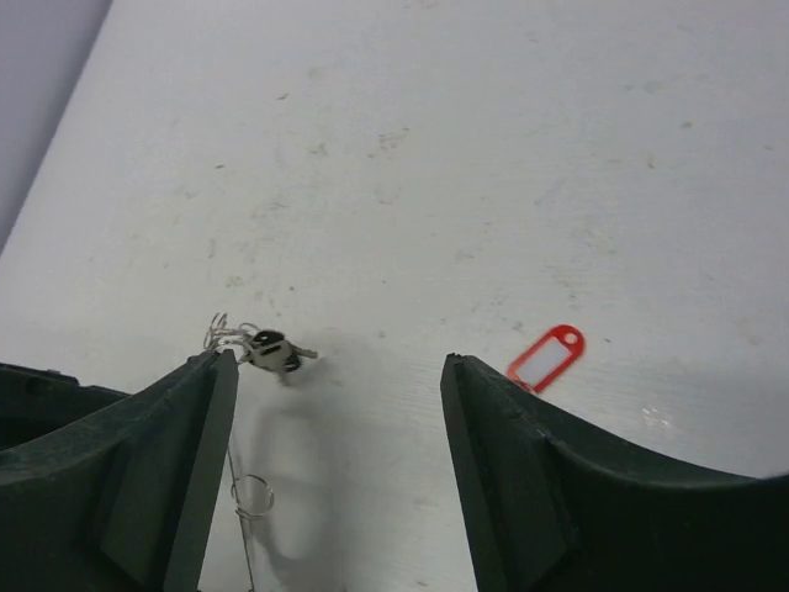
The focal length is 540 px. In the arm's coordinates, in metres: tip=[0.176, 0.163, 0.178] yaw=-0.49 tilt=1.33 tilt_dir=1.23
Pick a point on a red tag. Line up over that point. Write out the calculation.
Red tag: at (546, 357)
Spot straight below the gripper: (513, 444)
Offset right in the picture: about 0.024 m
Offset up in the picture: about 0.046 m
Picture right, in the arm's axes = (cos(yaw), sin(yaw)) = (cos(-0.49), sin(-0.49)) = (0.882, -0.471)
Picture up, in the arm's axes = (-sin(yaw), cos(yaw)) = (0.471, 0.882)
Move = offset right * picture right + offset up * picture up = 0.024 * (0.882, -0.471) + 0.046 * (0.471, 0.882) = (0.043, 0.029) m
Target = tip + move = (0.176, 0.163) + (0.043, 0.029) = (0.219, 0.192) m
Length of the move = sqrt(0.043^2 + 0.029^2) = 0.052 m
Lined up before moving (within 0.02 m)? 0.052 >= 0.02, so no
